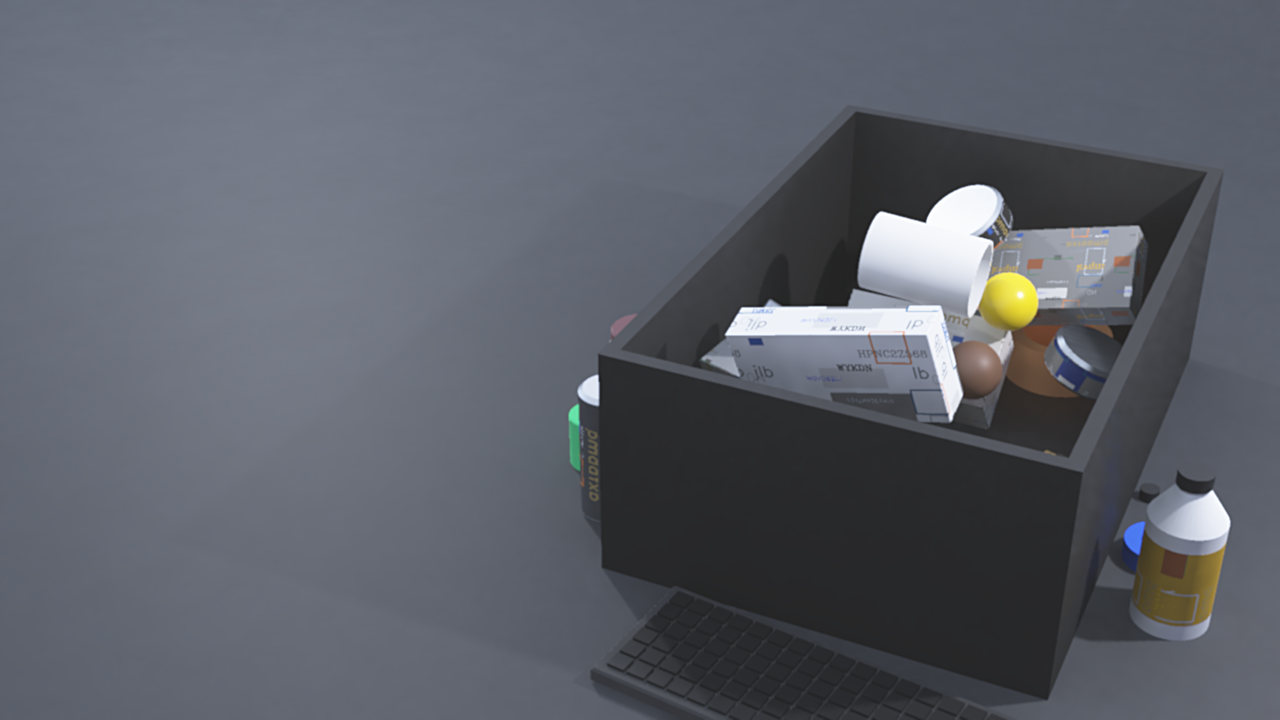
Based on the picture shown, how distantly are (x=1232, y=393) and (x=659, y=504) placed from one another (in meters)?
0.680

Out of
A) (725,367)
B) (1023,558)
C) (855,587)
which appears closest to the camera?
(1023,558)

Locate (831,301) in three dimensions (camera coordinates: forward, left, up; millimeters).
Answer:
(1929, -216, 66)

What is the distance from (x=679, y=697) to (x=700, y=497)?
0.564 ft

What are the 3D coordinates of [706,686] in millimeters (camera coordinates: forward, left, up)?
(1356, -53, -259)

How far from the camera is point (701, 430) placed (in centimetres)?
139.4

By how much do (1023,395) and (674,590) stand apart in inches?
19.51

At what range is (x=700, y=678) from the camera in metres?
1.366

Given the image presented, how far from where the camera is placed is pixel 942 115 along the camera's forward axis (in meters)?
2.416

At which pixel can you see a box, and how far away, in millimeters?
(853, 356), 1395 millimeters

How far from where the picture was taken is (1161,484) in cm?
162.6

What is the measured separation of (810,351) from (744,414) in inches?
3.47

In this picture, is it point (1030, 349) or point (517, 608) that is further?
point (1030, 349)

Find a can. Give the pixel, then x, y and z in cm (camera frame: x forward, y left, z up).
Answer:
(1082, 359), at (165.4, -42.8, 0.0)

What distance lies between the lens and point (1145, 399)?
5.013 feet

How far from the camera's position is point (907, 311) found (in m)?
1.383

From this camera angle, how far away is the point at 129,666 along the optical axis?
1405 mm

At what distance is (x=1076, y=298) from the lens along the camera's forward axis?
1681 millimetres

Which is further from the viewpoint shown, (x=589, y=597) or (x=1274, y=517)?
(x=1274, y=517)
